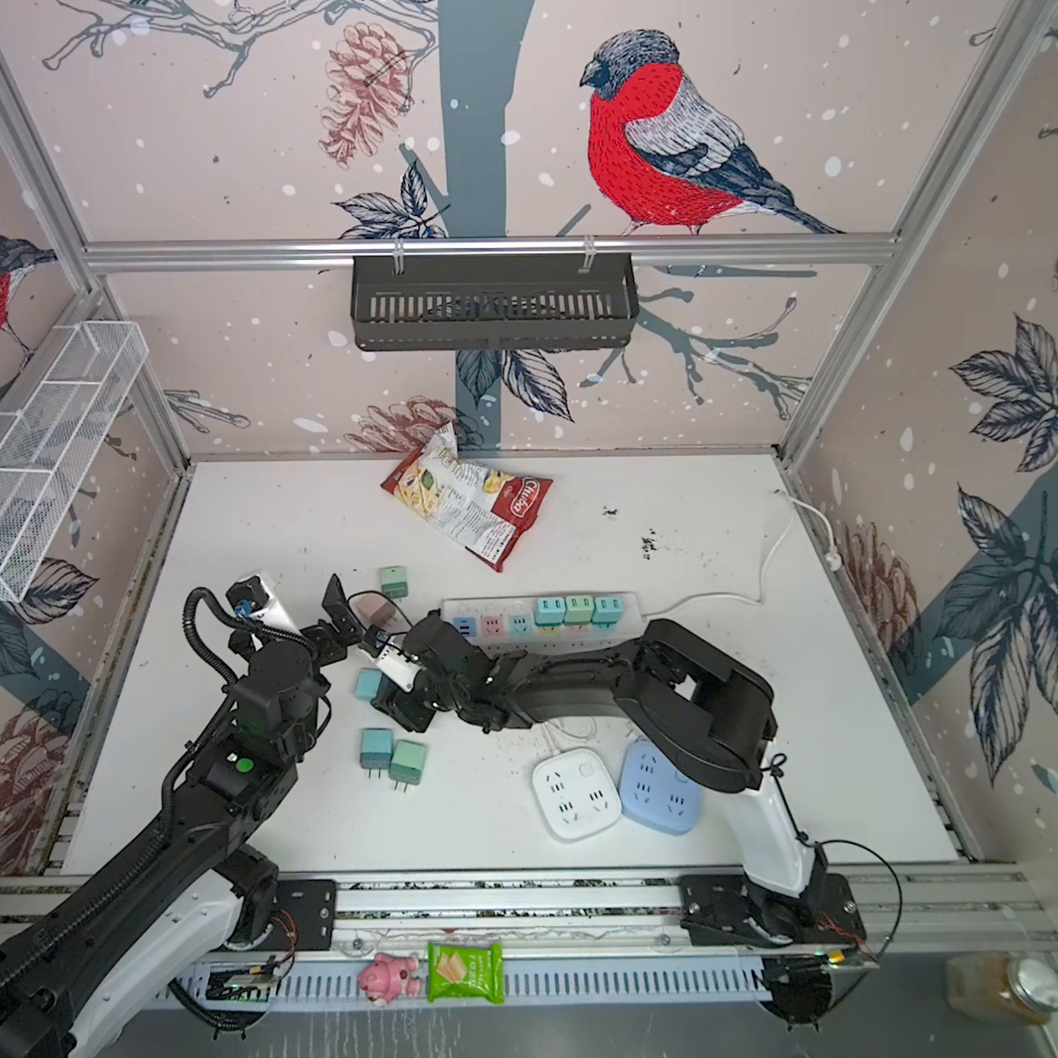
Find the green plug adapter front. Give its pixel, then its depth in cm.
(408, 759), 84.9 cm
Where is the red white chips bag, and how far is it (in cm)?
(490, 512), 108.5 cm
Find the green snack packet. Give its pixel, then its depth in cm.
(453, 971), 69.8 cm
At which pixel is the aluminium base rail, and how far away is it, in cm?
(564, 938), 73.7 cm
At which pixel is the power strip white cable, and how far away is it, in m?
(832, 559), 1.114 m
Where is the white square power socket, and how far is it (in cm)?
(577, 797), 80.9 cm
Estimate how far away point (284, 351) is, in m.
1.107
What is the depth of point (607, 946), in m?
0.733
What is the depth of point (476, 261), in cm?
93.5
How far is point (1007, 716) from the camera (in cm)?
77.6
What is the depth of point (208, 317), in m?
1.053
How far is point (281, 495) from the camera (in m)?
1.182
